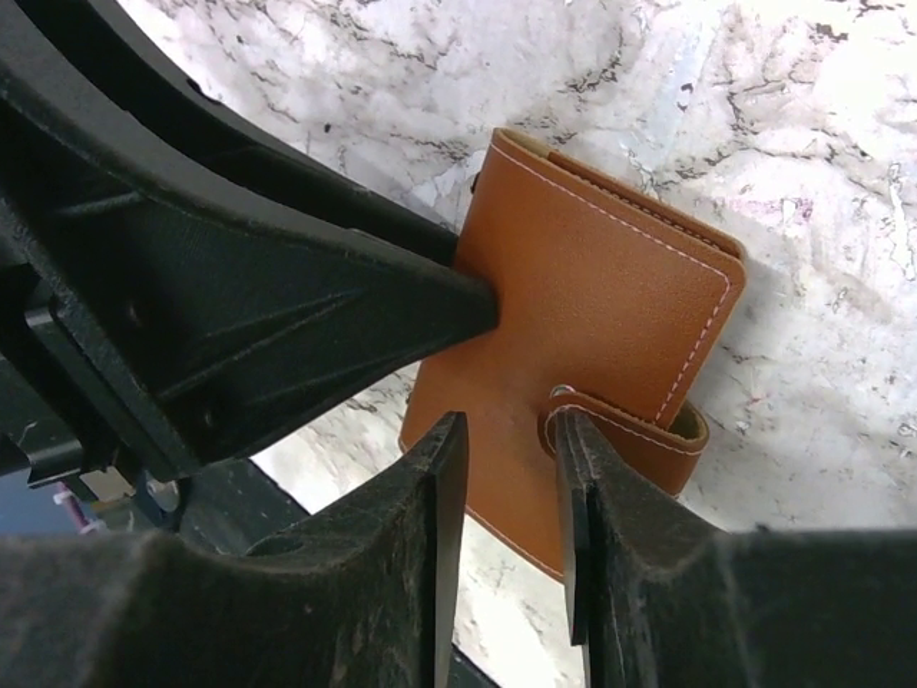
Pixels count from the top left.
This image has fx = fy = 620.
Operator question: is the card holder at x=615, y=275 on the right of the gripper?
Answer: yep
Estimate the camera's range to the card holder.
Answer: about 0.145m
